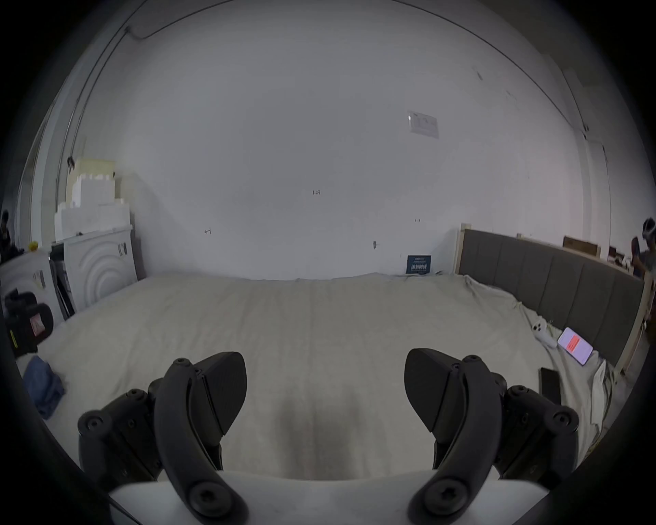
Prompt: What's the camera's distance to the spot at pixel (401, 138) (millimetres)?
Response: 955 millimetres.

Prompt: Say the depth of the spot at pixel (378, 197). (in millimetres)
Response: 1033 millimetres.

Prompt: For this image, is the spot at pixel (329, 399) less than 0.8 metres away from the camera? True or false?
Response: True.

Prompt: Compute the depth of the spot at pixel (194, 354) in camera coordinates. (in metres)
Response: 0.382 metres.

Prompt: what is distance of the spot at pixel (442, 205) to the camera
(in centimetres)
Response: 107.2 centimetres.

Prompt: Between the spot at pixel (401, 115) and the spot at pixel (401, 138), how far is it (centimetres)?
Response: 17.0 centimetres.

